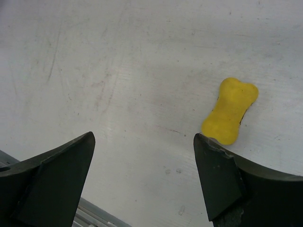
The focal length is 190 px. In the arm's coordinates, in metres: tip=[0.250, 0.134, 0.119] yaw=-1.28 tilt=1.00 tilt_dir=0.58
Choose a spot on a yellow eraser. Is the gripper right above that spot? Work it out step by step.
Yellow eraser: at (230, 111)
Going straight down, the gripper lands at: (178, 132)
Gap right in the image ~ 0.064 m
Gap up in the image ~ 0.025 m
Image right, in the arm's axes = (cos(yaw), sin(yaw)) = (cos(-1.28), sin(-1.28)) = (0.287, -0.958)
Image up, in the arm's axes = (-sin(yaw), cos(yaw)) = (0.958, 0.287)
Move = gap right * image right + gap up * image up = 0.064 * (0.287, -0.958) + 0.025 * (0.958, 0.287) = (0.042, -0.054) m
New position = tip + move = (0.250, 0.134) + (0.042, -0.054) = (0.292, 0.080) m
Distance to move = sqrt(0.042**2 + (-0.054)**2) = 0.068 m
Lined up (within 0.02 m)? 0.068 >= 0.02, so no
